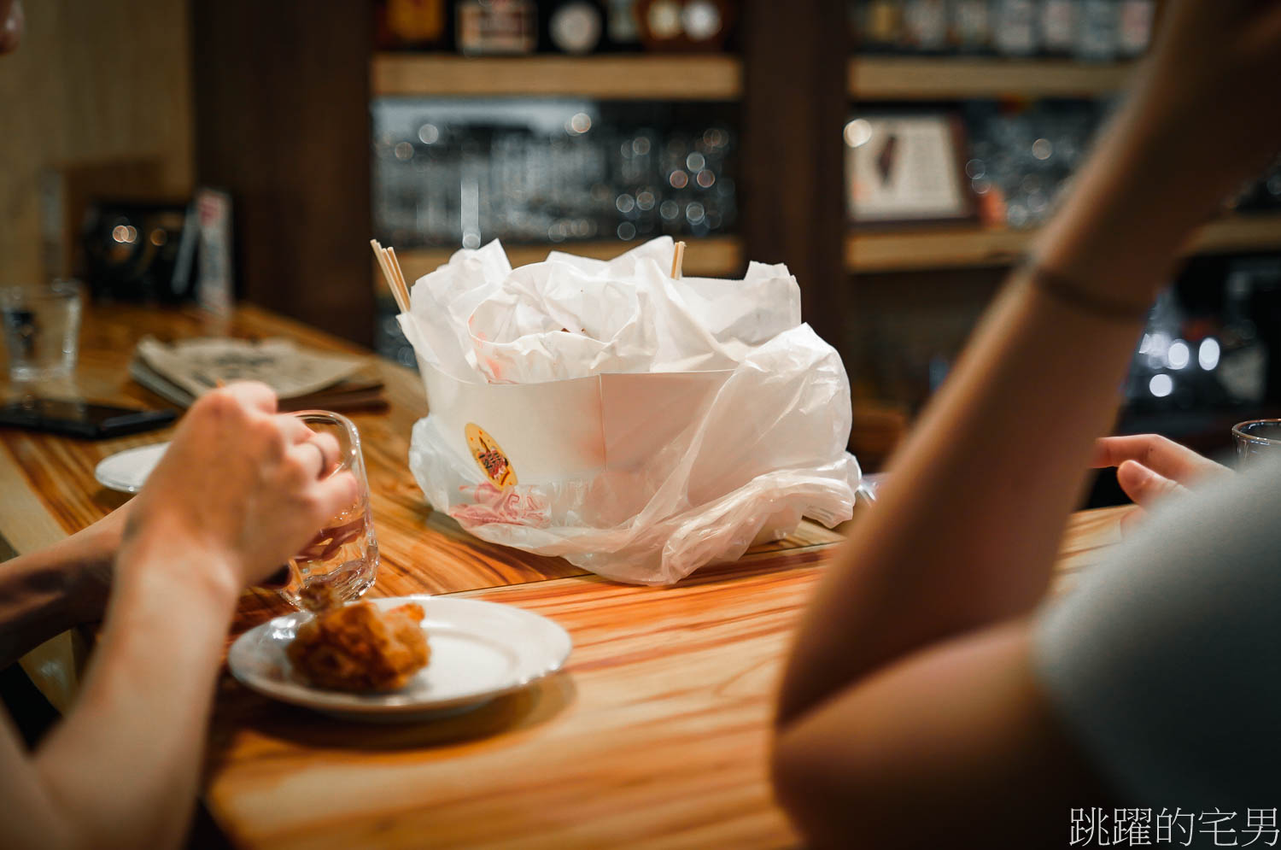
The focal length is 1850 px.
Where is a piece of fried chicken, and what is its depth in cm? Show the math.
Pixel: (361, 647)
Endpoints: (287, 654), (425, 641)
Span in pixels = √((425 − 287)² + (654 − 641)²) = 139 px
Actual span ≈ 6.6 cm
Depth = focal length × actual span / span in pixels = 1850 × 6.6 / 139 = 87.8 cm
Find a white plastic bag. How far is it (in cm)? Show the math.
Pixel: (627, 410)
Endpoints: (423, 376), (857, 465)
Span in pixels = √((857 − 423)² + (465 − 376)²) = 443 px
Actual span ≈ 26.5 cm
Depth = focal length × actual span / span in pixels = 1850 × 26.5 / 443 = 110.7 cm
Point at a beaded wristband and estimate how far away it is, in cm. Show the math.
Pixel: (1083, 296)
Endpoints: (1021, 269), (1142, 319)
Span in pixels = √((1142 − 1021)² + (319 − 269)²) = 131 px
Actual span ≈ 5.3 cm
Depth = focal length × actual span / span in pixels = 1850 × 5.3 / 131 = 74.8 cm
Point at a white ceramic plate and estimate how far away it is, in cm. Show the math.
Pixel: (442, 683)
Endpoints: (235, 676), (570, 645)
Span in pixels = √((570 − 235)² + (676 − 645)²) = 336 px
Actual span ≈ 16.5 cm
Depth = focal length × actual span / span in pixels = 1850 × 16.5 / 336 = 90.8 cm
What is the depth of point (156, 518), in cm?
85.8
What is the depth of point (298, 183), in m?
2.364
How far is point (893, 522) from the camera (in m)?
0.766
